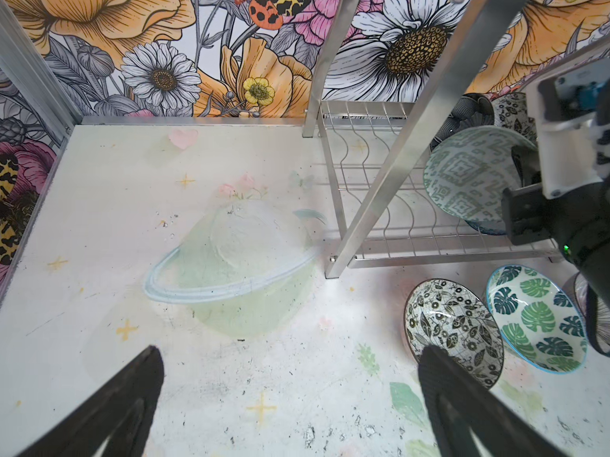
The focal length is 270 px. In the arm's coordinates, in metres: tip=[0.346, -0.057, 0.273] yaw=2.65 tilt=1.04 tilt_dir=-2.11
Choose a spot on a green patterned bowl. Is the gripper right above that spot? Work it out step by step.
Green patterned bowl: pixel (540, 321)
Going straight down, the gripper lands at: (271, 387)
Gap right in the image ≈ 0.367 m
Gap up in the image ≈ 0.067 m
Image right, in the arm's axes = (cos(yaw), sin(yaw)) = (cos(2.65), sin(2.65)) = (-0.882, 0.472)
Image up, in the arm's axes = (-sin(yaw), cos(yaw)) = (-0.472, -0.882)
Move = gap right * image right + gap up * image up = 0.367 * (-0.882, 0.472) + 0.067 * (-0.472, -0.882) = (-0.355, 0.114) m
Target = tip + move = (0.346, -0.057) + (-0.355, 0.114) = (-0.009, 0.057) m
Length of the move = sqrt((-0.355)^2 + 0.114^2) = 0.373 m
Lined up (within 0.02 m)? 0.373 >= 0.02, so no
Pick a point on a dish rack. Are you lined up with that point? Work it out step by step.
Dish rack: pixel (406, 221)
Going straight down, the gripper lands at: (271, 387)
Gap right in the image ≈ 0.219 m
Gap up in the image ≈ 0.220 m
Image right, in the arm's axes = (cos(yaw), sin(yaw)) = (cos(2.65), sin(2.65)) = (-0.882, 0.472)
Image up, in the arm's axes = (-sin(yaw), cos(yaw)) = (-0.472, -0.882)
Move = gap right * image right + gap up * image up = 0.219 * (-0.882, 0.472) + 0.220 * (-0.472, -0.882) = (-0.297, -0.091) m
Target = tip + move = (0.346, -0.057) + (-0.297, -0.091) = (0.049, -0.148) m
Length of the move = sqrt((-0.297)^2 + (-0.091)^2) = 0.311 m
Lined up (within 0.02 m)? 0.311 >= 0.02, so no
